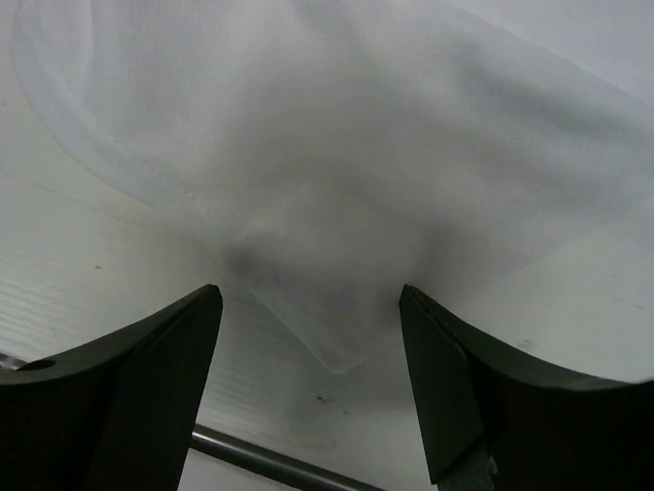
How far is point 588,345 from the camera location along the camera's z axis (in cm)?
15.1

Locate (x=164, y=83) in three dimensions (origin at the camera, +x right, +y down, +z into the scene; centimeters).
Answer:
(-5.2, -5.3, 12.6)

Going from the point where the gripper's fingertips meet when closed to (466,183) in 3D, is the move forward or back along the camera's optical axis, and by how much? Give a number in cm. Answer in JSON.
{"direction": "back", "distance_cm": 2.0}

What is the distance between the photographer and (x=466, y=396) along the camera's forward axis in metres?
0.081

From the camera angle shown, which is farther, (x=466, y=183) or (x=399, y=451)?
(x=399, y=451)

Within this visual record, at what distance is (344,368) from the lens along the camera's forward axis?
168 millimetres

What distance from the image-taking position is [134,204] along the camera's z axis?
14.5cm

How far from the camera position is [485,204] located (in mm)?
132

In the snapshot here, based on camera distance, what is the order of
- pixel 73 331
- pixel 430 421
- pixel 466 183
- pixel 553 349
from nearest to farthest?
pixel 430 421 < pixel 466 183 < pixel 553 349 < pixel 73 331

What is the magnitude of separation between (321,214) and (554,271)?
0.084 metres

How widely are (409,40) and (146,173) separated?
96mm

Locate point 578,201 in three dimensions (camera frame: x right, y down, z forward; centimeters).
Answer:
(8.1, -1.6, 12.8)

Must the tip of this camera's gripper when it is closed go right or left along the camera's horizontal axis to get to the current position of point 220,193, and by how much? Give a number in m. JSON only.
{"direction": "left", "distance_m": 0.031}

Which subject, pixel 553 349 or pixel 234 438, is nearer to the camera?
pixel 553 349

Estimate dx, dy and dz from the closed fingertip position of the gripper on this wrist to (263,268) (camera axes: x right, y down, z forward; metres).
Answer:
(-0.018, -0.010, 0.002)

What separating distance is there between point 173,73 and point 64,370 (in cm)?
9.4

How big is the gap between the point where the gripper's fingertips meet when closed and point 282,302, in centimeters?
1.4

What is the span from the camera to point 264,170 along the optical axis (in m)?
0.135

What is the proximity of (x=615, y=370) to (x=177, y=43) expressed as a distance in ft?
0.642

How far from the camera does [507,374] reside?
7.1 cm

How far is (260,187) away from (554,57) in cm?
9.7

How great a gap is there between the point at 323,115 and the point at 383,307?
7.3 centimetres

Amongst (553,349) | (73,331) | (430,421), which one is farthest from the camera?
(73,331)

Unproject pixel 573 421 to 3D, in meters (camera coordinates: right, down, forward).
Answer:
(0.031, 0.021, 0.049)

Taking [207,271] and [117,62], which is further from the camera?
[207,271]

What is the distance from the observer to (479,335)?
0.098 metres

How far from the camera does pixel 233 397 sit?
18.1 cm
